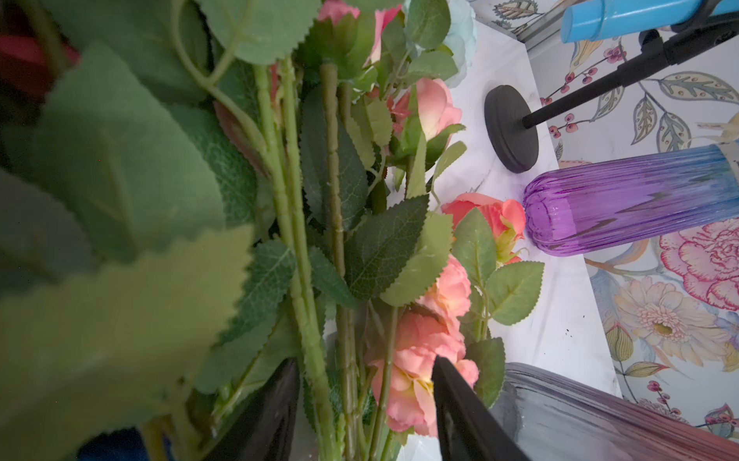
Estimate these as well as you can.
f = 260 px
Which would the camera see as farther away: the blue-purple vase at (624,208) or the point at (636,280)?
point at (636,280)
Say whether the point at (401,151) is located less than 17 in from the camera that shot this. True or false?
True
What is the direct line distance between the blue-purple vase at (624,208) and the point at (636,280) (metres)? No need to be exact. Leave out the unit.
0.30
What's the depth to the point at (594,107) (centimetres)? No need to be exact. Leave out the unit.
46
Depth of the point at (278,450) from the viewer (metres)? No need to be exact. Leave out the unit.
0.08
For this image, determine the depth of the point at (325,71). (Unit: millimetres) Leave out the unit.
109
